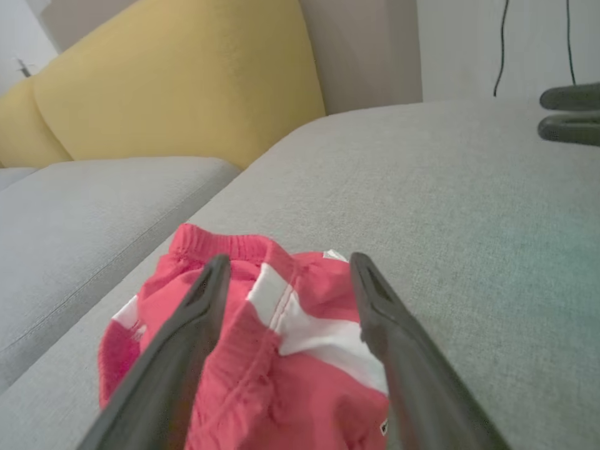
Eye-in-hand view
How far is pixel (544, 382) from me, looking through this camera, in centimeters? 16 cm
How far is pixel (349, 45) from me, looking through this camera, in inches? 30 in
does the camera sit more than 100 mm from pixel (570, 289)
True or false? true
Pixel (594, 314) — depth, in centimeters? 18 cm
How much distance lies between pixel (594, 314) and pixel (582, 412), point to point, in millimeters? 64 mm
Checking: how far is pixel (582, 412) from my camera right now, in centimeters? 14 cm
